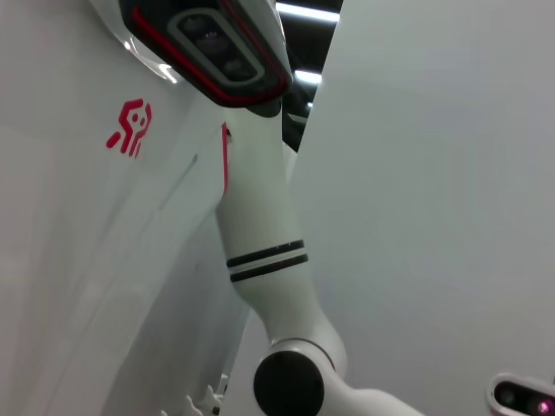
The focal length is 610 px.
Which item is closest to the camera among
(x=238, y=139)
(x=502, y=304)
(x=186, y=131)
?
(x=186, y=131)

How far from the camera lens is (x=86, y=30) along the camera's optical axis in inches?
10.63

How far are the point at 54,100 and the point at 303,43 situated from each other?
4.531 m

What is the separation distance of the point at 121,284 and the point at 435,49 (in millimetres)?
592

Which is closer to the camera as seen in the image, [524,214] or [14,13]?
[14,13]

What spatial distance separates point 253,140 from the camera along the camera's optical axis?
486 millimetres

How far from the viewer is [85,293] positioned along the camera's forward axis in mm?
340

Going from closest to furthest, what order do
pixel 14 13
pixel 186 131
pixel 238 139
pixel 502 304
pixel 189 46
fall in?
pixel 14 13, pixel 189 46, pixel 186 131, pixel 238 139, pixel 502 304

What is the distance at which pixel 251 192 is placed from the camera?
0.496 metres

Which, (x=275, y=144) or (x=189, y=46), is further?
(x=275, y=144)

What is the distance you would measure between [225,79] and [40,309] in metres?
0.148

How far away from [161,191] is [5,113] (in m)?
0.137

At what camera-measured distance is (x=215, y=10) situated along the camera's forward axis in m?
0.259

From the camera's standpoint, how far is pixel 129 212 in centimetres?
34.8

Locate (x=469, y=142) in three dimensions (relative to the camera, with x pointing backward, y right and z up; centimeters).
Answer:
(-78.5, 24.8, 8.5)

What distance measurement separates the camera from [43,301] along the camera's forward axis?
1.005 feet

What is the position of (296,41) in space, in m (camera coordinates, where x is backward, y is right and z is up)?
(-4.639, 0.146, 1.267)

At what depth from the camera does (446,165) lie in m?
0.790

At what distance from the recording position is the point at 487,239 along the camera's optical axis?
0.767 meters

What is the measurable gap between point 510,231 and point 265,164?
402 mm

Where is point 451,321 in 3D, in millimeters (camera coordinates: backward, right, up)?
(-769, 218, -142)

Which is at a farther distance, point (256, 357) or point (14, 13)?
point (256, 357)
